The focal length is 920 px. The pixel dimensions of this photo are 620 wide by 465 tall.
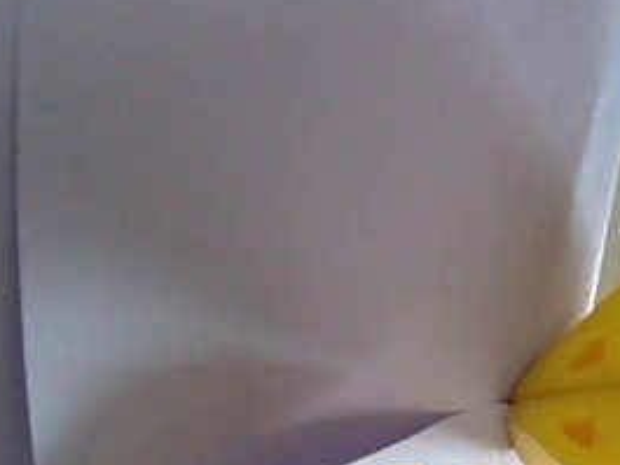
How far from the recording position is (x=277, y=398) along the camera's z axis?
0.350 feet

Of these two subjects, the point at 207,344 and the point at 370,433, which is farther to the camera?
the point at 370,433

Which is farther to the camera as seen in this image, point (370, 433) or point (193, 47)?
point (370, 433)

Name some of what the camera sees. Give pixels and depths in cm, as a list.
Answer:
- paper (335, 33): 9.9 cm

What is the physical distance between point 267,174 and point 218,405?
0.03m

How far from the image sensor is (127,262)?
90 millimetres

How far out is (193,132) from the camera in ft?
0.30

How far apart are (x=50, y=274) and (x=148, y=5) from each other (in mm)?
25

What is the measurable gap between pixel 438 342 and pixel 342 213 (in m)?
0.03

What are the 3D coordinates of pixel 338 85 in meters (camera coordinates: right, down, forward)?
(0.003, -0.016, 0.101)

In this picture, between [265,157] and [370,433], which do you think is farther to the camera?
[370,433]

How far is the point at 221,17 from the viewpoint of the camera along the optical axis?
9.0cm

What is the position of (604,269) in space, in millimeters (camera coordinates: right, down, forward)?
(49, 6, 149)

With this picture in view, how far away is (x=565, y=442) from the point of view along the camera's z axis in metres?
0.12

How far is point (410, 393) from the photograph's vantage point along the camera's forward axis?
0.12m

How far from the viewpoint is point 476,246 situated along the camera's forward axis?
4.89 inches

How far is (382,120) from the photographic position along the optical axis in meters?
0.11
